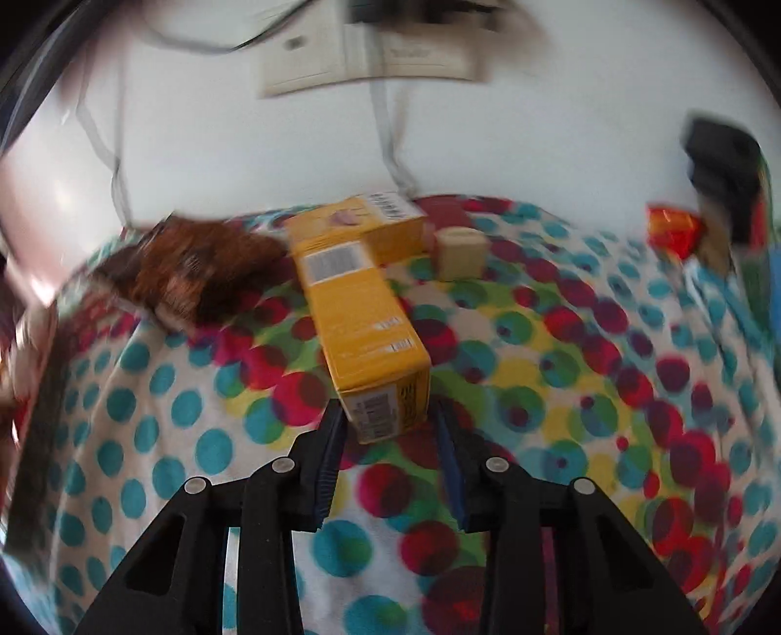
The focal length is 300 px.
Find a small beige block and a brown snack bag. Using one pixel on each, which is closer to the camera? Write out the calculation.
Small beige block: pixel (459, 251), depth ≈ 16.6 cm
Brown snack bag: pixel (195, 263), depth ≈ 13.8 cm
Comparison: 13.8 < 16.6
Closer to the camera: brown snack bag
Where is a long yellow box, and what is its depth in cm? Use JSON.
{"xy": [359, 313], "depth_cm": 10.1}
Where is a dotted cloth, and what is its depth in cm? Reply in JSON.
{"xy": [562, 371], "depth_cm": 13.7}
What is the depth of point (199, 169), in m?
0.237
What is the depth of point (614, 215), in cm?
21.0
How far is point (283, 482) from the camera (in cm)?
7.0
